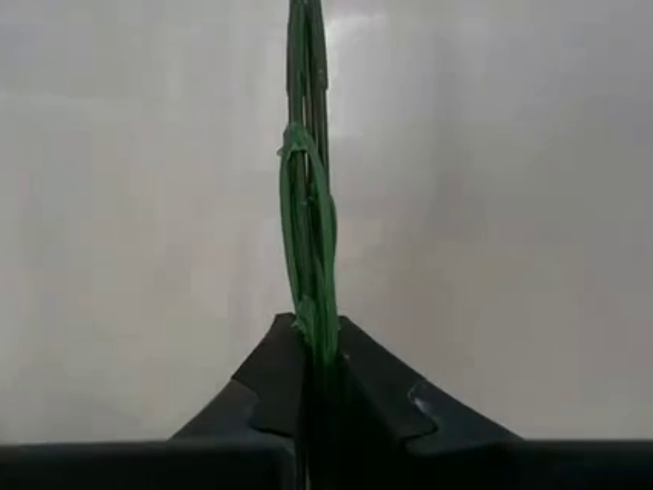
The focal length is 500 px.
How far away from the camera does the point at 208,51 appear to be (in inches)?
7.67

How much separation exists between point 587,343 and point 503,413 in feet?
0.14

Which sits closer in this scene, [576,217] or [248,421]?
[248,421]

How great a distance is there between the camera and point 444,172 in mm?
189

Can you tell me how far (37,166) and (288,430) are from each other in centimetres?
21.6

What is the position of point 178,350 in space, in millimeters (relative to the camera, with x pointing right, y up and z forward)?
(-70, -50, 227)

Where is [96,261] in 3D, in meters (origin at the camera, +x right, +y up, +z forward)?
(-0.110, -0.008, 0.226)

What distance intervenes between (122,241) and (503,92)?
0.550ft

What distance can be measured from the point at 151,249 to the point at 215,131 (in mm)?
62

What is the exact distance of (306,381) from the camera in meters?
0.08

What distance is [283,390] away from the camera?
0.07 metres

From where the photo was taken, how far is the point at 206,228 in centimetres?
21.1

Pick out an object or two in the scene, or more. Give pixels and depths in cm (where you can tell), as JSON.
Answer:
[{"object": "thin green stem", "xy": [306, 205]}, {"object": "white table", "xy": [572, 175], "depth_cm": 18.2}]

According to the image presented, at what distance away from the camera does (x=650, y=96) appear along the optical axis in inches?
6.79

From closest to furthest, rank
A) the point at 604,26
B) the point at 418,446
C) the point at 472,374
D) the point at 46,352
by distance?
1. the point at 418,446
2. the point at 604,26
3. the point at 472,374
4. the point at 46,352

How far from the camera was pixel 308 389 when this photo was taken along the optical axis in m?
0.08

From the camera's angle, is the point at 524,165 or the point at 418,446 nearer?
the point at 418,446

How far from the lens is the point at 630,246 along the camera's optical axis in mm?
183
